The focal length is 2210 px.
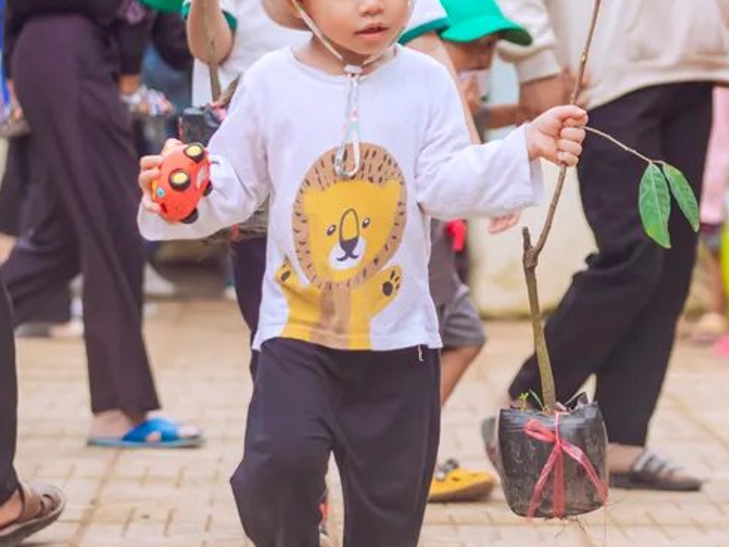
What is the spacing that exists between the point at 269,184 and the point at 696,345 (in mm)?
5923

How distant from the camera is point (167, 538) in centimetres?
535

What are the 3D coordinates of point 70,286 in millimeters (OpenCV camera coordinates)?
(-1328, 60, 10002)

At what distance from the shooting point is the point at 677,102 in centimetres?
601

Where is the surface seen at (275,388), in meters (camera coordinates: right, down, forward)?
(-0.15, 0.20, 3.83)

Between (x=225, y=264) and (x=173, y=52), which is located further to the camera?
(x=225, y=264)

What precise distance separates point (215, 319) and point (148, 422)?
3224 millimetres

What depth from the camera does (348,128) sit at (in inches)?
152

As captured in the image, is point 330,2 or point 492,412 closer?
point 330,2

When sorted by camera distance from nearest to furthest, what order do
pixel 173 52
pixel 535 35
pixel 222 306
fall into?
pixel 535 35 → pixel 173 52 → pixel 222 306

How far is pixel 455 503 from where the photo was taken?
602 cm

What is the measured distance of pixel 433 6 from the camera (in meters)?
5.07

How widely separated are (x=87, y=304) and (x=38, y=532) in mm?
1443

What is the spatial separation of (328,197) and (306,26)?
35 cm

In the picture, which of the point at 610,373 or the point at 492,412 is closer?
the point at 610,373

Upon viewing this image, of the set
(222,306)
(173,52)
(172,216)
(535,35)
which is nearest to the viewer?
(172,216)

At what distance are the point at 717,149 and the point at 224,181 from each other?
643 centimetres

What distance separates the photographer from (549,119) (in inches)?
144

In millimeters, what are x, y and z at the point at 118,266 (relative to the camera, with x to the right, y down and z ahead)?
(-748, -23, 6719)

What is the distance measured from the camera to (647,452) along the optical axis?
20.7ft

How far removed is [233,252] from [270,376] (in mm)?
1197

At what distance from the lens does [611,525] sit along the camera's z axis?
5.62 metres

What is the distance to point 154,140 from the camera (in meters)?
9.63
